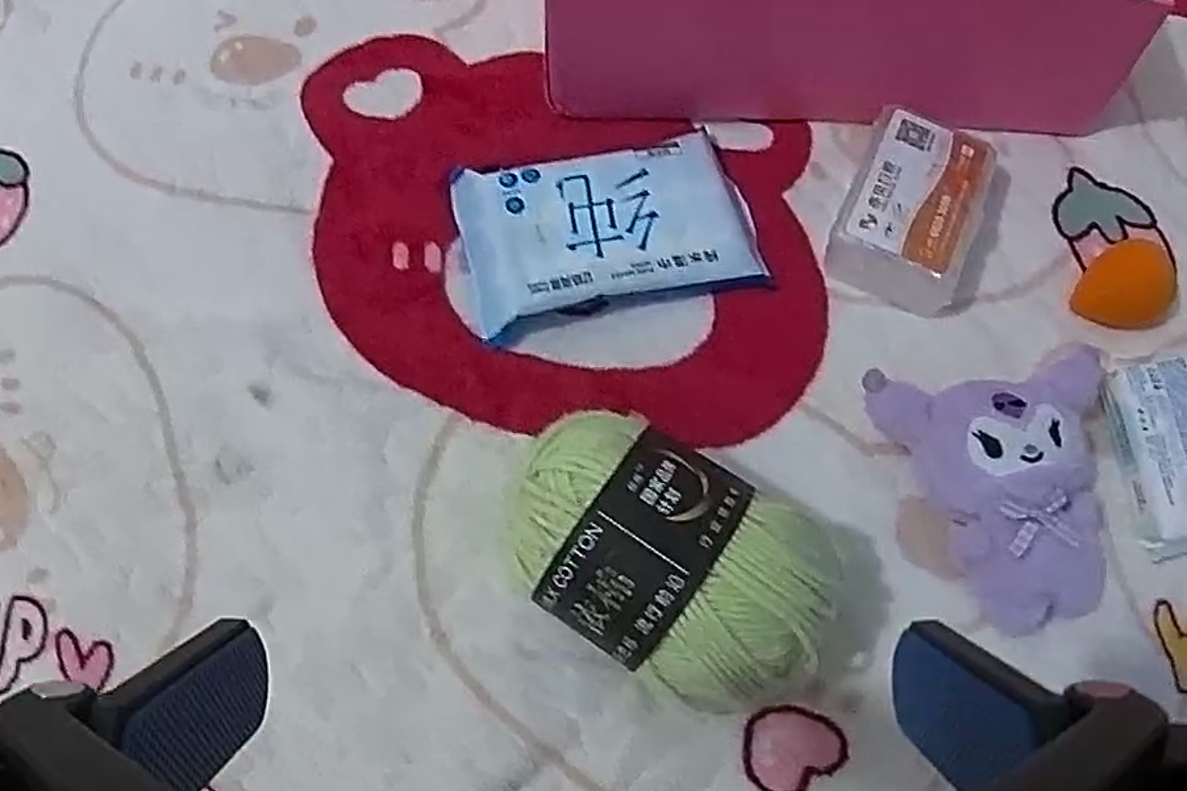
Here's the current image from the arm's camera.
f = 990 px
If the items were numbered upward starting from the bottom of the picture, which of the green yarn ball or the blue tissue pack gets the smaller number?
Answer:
the green yarn ball
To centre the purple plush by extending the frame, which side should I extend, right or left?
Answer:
right
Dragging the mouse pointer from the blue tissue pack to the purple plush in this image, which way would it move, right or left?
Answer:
right
